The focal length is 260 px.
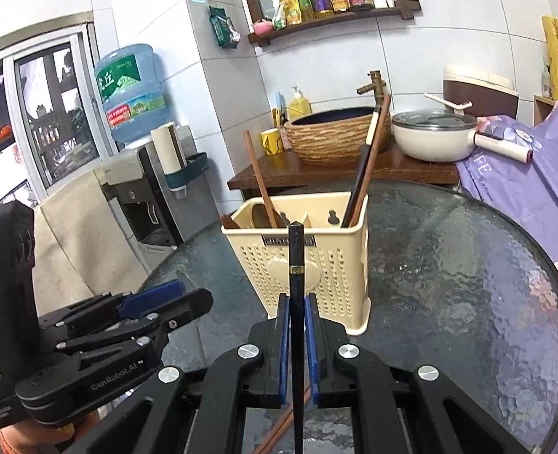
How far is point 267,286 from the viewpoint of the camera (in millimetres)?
296

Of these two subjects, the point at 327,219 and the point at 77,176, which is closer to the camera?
the point at 327,219

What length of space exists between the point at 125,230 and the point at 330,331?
4.040 ft

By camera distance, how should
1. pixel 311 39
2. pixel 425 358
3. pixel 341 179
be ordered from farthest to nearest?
1. pixel 311 39
2. pixel 341 179
3. pixel 425 358

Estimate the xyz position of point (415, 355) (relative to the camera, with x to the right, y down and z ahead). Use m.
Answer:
(0.151, 0.145, 0.235)

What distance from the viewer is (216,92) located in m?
0.887

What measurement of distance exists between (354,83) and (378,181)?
61.8 centimetres

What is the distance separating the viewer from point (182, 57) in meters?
0.805

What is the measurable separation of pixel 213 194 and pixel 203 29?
2.371ft

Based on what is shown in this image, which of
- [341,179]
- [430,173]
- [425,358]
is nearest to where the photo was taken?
[425,358]

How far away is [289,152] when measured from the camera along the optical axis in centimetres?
108.5

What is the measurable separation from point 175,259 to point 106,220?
2.261 ft

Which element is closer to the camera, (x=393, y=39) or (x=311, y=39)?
(x=393, y=39)

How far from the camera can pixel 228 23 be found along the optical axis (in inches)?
31.74

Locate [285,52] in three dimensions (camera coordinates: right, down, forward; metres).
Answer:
(0.019, -0.818, 1.018)

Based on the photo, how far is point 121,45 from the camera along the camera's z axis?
87.2 centimetres

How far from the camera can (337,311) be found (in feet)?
0.905

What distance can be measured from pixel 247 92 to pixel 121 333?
114.6 centimetres

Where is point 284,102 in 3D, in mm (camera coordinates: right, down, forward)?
(18, -603, 1154)

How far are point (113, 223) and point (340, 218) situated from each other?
3.619 feet

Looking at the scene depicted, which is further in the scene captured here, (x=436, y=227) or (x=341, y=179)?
(x=341, y=179)

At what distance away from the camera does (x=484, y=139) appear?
0.499 metres

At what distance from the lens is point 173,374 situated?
61mm
